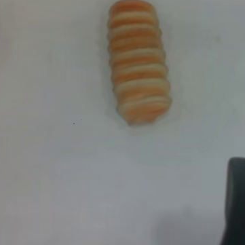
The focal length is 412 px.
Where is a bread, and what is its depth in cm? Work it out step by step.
Position in the image: (138, 62)
Opposite edges: (110, 64), (166, 57)
Size in pixels = √((166 - 110)² + (64 - 57)²) = 56 px
True size ≈ 6.2 cm
Depth = focal length · true size / size in pixels = 412 · 6.2 / 56 = 45.6 cm
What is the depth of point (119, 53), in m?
0.449
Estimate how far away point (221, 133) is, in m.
0.467
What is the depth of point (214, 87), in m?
0.484
